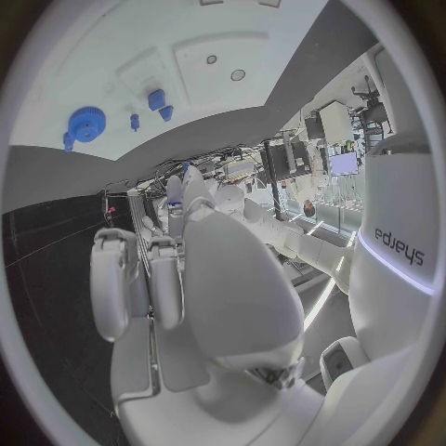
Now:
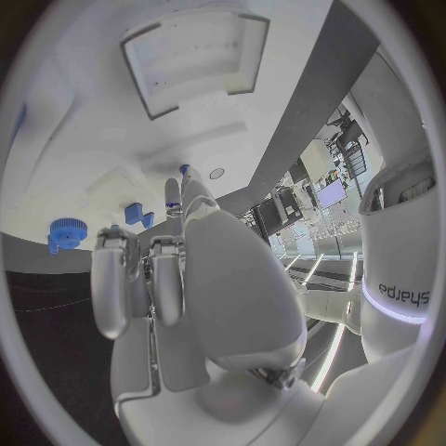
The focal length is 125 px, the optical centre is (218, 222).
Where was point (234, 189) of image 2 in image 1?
[250, 104]
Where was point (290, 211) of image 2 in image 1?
[300, 163]
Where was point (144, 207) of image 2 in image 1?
[167, 97]
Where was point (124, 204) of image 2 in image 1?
[149, 90]
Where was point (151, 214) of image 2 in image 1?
[171, 108]
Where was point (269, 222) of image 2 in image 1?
[278, 167]
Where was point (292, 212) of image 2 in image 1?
[301, 164]
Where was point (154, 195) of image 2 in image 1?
[178, 84]
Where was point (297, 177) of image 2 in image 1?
[313, 134]
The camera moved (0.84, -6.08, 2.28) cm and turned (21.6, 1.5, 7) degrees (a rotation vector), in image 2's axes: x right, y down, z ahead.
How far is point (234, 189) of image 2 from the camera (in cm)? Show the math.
Same point in image 1: (250, 104)
Lens distortion: too large to triangulate
Depth by eye ~ 26.5 cm
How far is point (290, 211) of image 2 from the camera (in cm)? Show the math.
Same point in image 1: (300, 163)
Lens distortion: too large to triangulate
Depth by eye ~ 125.5 cm
